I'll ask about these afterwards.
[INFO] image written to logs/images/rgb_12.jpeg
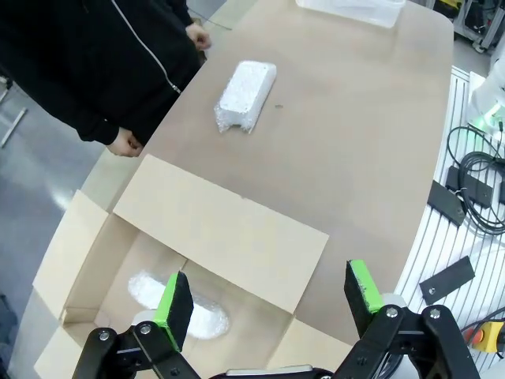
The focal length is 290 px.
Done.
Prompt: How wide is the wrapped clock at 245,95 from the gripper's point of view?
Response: approx. 87 mm

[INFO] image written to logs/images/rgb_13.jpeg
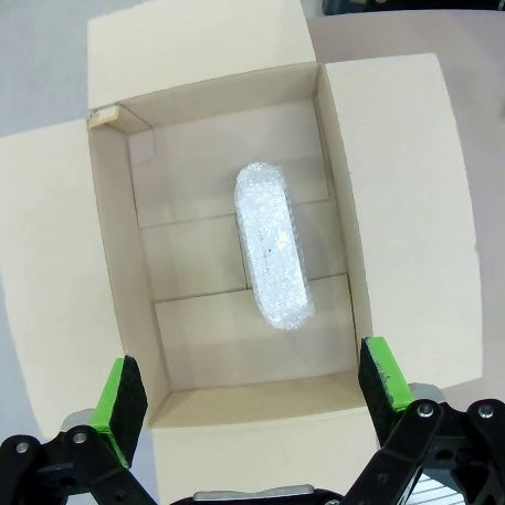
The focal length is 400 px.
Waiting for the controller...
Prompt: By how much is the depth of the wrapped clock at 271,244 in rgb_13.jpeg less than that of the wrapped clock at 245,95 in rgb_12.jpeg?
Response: 165 mm

